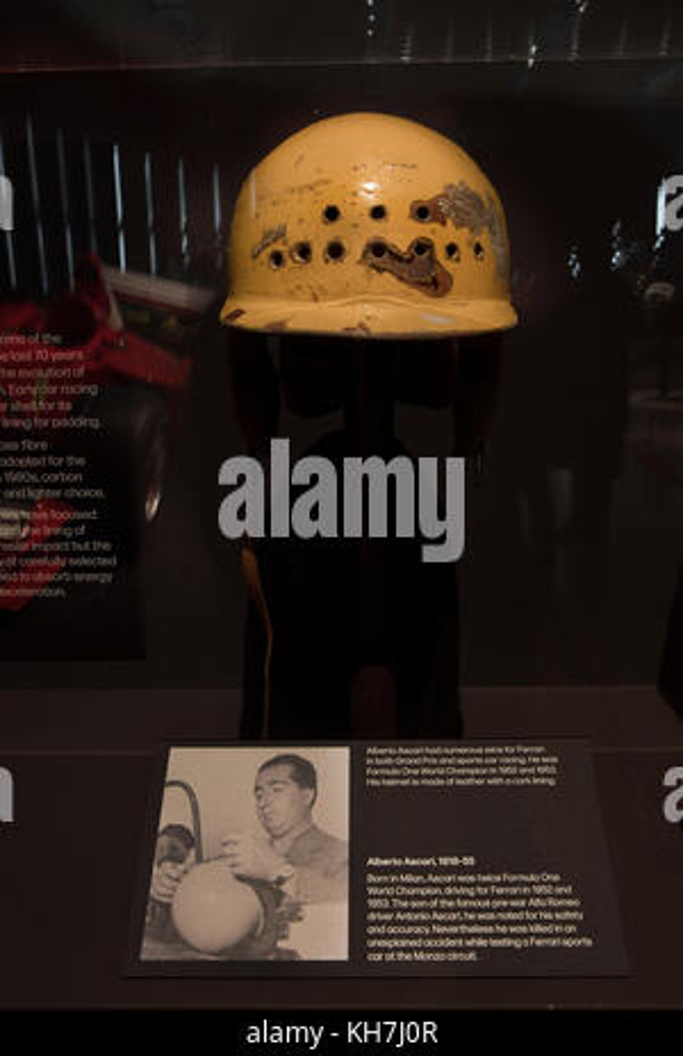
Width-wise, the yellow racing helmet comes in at 22 cm.
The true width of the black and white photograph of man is 16 cm.
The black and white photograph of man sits 124 cm from the camera.
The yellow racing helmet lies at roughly 122 cm from the camera.
